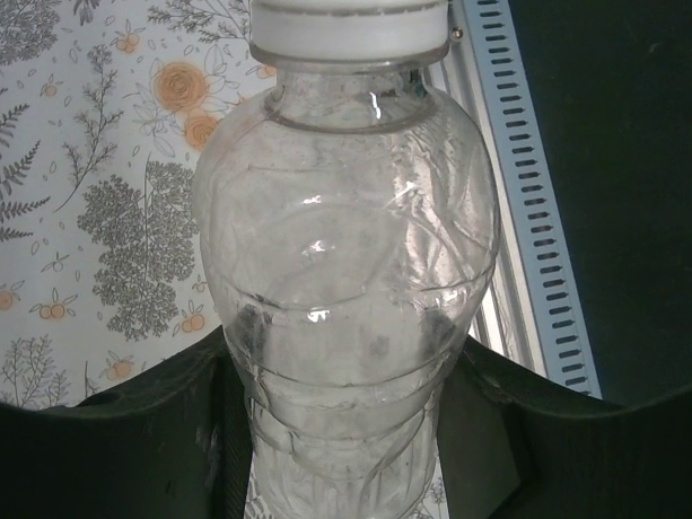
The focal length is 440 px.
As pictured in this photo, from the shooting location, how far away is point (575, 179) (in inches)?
14.31

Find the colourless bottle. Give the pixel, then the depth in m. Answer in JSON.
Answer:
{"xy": [344, 272], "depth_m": 0.071}

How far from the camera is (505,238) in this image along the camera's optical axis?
35.0 cm

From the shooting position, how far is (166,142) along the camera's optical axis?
328 millimetres

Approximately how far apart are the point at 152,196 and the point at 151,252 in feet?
0.135

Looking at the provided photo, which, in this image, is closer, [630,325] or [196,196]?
[196,196]

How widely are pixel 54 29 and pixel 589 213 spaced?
44.2cm

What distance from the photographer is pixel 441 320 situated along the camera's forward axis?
79 mm

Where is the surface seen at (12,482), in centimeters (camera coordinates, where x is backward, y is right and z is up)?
(-4.3, -3.3, -2.2)

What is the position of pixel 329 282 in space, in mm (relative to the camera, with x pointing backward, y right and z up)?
(-72, -3, -4)

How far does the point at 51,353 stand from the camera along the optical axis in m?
0.301

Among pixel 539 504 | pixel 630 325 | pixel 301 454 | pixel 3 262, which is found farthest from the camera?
pixel 630 325

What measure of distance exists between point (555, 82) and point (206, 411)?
394 millimetres

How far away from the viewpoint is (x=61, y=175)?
1.036 ft

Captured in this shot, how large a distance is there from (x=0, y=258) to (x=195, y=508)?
1.024ft

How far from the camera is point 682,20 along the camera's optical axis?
1.239ft

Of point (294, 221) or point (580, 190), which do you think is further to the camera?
point (580, 190)

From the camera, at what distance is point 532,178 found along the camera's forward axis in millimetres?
359
